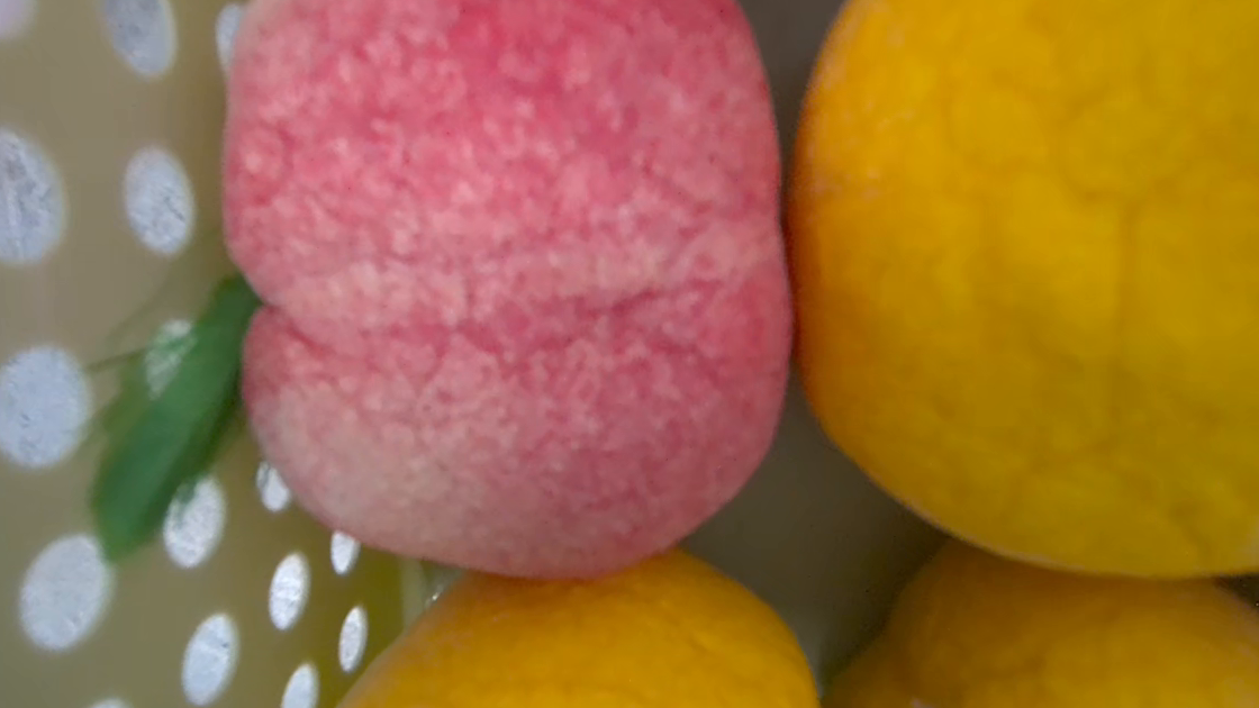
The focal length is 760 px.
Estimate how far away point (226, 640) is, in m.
0.090
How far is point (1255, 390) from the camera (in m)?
0.059
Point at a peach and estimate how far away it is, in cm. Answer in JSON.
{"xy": [508, 161], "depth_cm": 6.4}
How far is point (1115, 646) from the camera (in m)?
0.083
